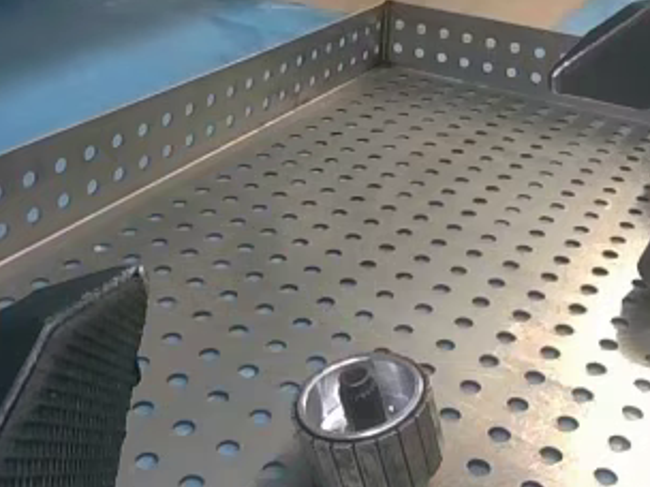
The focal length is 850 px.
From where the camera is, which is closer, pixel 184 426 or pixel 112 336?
pixel 112 336

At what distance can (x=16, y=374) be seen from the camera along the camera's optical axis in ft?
0.239

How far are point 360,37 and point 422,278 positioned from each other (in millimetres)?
230

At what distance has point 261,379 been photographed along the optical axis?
0.825 feet

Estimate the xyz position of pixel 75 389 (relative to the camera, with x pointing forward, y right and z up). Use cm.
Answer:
(8.2, -2.4, -1.4)

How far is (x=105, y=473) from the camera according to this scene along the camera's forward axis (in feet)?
0.296

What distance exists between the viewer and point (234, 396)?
9.60 inches

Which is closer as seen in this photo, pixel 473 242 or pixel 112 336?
pixel 112 336

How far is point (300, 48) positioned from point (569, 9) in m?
0.318

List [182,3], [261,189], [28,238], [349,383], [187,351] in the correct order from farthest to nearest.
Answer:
[182,3]
[261,189]
[28,238]
[187,351]
[349,383]

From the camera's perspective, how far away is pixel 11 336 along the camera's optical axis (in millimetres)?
79

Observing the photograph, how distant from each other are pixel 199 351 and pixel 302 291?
0.157 ft

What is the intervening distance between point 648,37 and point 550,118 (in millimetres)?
246

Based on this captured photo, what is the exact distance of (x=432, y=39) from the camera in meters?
0.504

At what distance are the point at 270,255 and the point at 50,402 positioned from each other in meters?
0.240

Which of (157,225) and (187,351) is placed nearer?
(187,351)

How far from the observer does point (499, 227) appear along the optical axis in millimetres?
346

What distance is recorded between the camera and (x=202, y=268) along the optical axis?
305 millimetres

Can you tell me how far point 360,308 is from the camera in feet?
0.941

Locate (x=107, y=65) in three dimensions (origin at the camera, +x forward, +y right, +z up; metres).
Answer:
(0.494, -0.128, 0.106)

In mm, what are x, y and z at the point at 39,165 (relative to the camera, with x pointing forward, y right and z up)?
(306, -104, 29)

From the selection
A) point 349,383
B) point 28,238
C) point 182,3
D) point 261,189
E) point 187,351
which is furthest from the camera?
point 182,3

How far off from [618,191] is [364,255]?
135 millimetres
